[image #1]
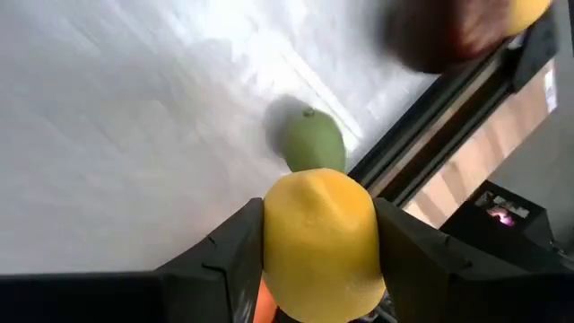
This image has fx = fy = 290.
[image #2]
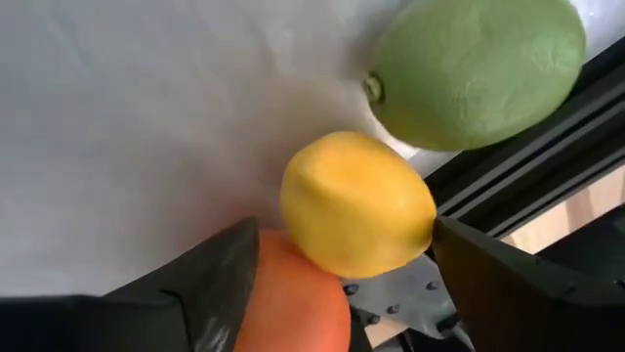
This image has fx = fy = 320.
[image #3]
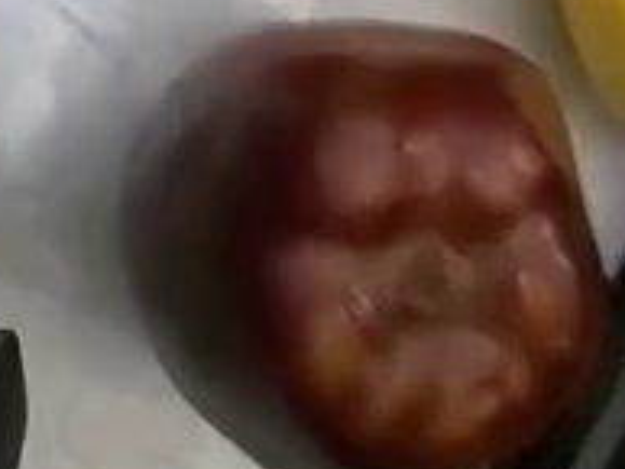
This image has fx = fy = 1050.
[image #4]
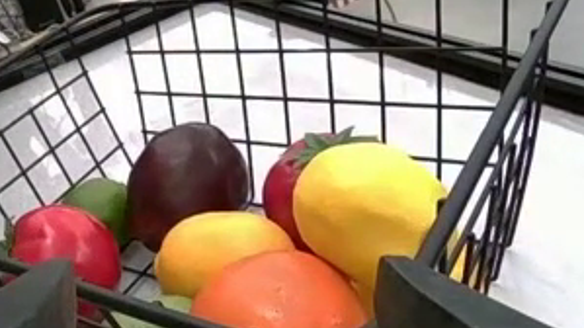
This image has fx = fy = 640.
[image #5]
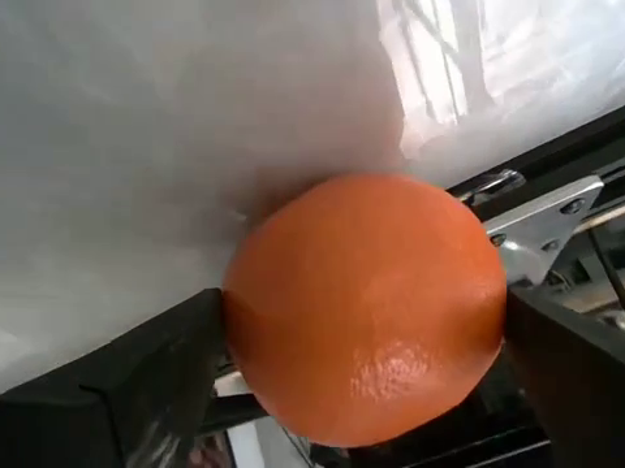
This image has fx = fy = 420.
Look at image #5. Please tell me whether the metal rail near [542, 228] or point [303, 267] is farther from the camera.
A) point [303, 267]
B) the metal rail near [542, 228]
B
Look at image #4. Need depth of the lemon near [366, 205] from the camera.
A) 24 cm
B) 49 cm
A
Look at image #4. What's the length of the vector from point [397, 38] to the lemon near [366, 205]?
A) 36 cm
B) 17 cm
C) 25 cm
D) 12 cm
A
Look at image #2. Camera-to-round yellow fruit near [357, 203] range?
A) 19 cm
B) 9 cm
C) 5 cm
B
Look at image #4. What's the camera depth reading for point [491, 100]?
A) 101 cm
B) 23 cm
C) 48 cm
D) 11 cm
C
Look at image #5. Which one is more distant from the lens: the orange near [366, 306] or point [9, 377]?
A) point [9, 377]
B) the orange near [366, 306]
A
